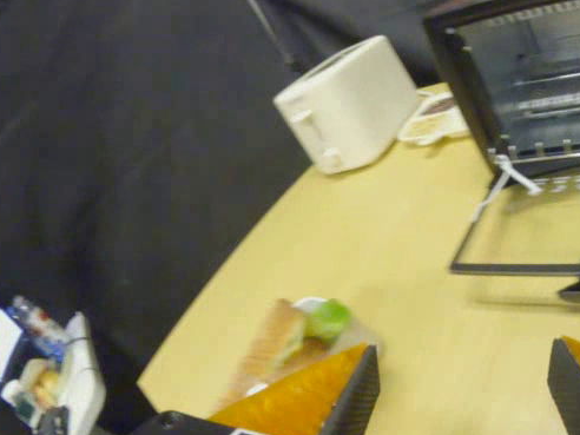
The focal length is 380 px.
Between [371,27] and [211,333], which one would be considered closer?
[211,333]

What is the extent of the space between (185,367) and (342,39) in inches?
32.49

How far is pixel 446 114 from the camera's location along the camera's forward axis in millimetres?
506

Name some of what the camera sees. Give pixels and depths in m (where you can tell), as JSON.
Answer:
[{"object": "food", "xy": [288, 337]}, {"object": "white pop-up toaster", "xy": [344, 103], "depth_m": 0.498}]

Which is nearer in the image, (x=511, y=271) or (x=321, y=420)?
(x=321, y=420)

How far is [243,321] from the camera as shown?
1.473ft

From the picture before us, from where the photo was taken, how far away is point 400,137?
0.545 metres

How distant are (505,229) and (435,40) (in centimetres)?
19.5

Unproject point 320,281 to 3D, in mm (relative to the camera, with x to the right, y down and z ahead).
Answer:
(31, 80, 421)

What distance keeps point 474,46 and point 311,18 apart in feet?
2.343

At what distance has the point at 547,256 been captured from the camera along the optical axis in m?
0.237

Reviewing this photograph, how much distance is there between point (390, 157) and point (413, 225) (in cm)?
20.1

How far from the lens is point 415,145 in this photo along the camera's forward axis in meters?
0.533

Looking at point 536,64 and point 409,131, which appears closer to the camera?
point 536,64

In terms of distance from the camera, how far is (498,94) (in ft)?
0.928

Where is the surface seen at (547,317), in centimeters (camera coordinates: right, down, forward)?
(16.7, 8.4, 20.7)

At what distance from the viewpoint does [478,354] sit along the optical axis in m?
0.225

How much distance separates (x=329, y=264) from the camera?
0.436 meters
